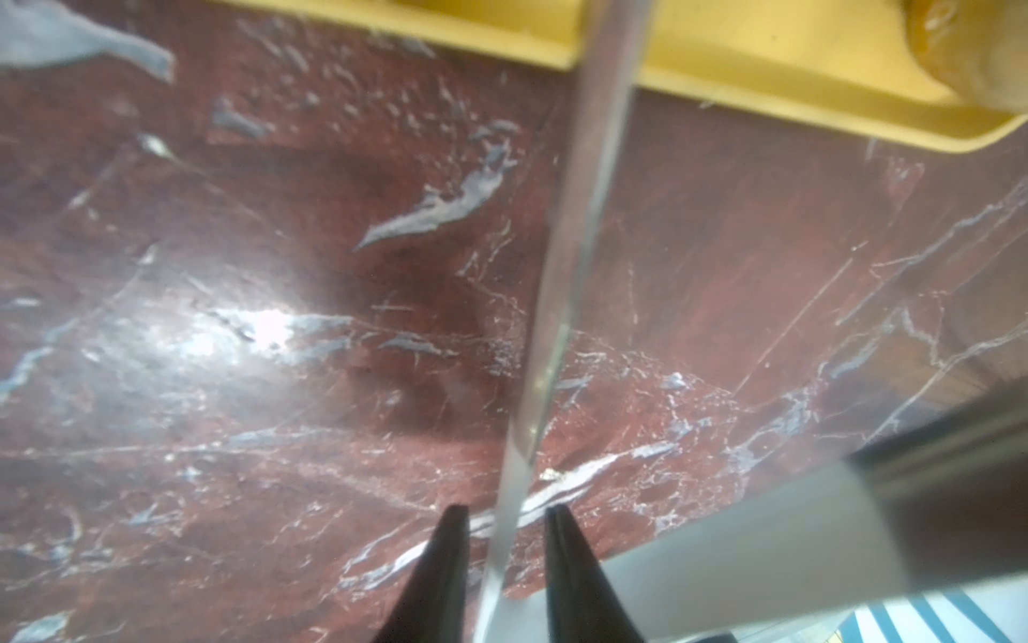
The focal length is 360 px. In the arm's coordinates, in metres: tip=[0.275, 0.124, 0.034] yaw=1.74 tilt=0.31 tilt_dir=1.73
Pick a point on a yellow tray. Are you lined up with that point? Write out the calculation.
Yellow tray: at (808, 61)
Spot straight below the gripper: (483, 448)
Offset right in the image: about 0.079 m
Offset up in the image: about 0.100 m
Image right, in the arm's axes = (cos(yaw), sin(yaw)) = (cos(1.74), sin(1.74)) = (-0.168, 0.986)
Image up, in the arm's axes = (-sin(yaw), cos(yaw)) = (-0.986, -0.168)
Move = offset right * image right + offset up * image up = 0.079 * (-0.168, 0.986) + 0.100 * (-0.986, -0.168) = (-0.112, 0.061) m
Goal = tip + move = (0.275, 0.124) + (-0.112, 0.061) = (0.163, 0.185) m
Distance to move = sqrt((-0.112)^2 + 0.061^2) = 0.128 m
Lined up (within 0.02 m)? 0.128 >= 0.02, so no
